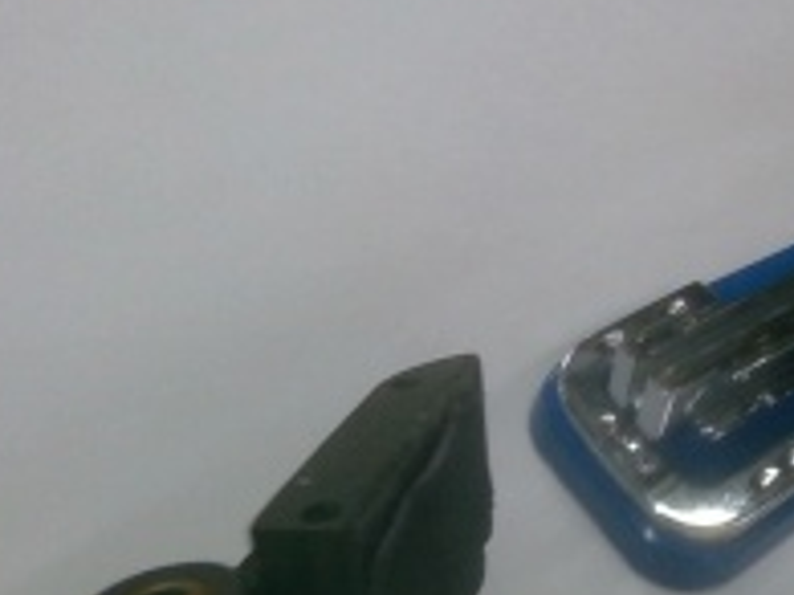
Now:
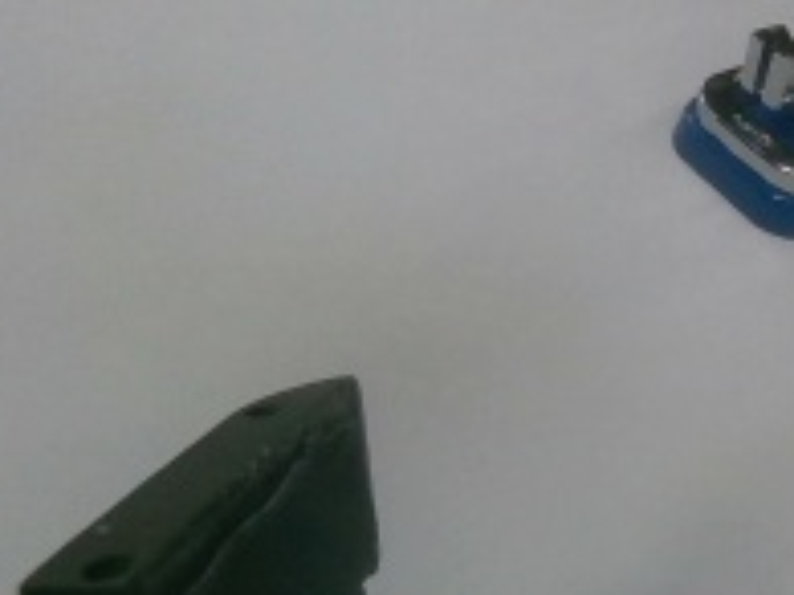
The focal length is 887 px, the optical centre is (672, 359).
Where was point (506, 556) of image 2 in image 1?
out of view
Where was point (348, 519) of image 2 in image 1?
on the gripper
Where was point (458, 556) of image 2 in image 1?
out of view
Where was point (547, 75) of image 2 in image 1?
[374, 322]
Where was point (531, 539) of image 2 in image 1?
out of view
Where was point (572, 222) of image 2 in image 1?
hidden
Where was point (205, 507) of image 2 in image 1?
on the gripper
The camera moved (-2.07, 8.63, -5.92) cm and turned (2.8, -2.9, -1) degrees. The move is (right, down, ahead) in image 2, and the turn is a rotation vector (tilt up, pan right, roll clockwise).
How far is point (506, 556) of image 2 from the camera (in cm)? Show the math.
In image 1: out of view, so can't triangulate
Depth ~ 16.5 cm
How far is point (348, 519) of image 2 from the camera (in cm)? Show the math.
In image 1: it moves with the camera, so can't triangulate
Depth ~ 8.5 cm
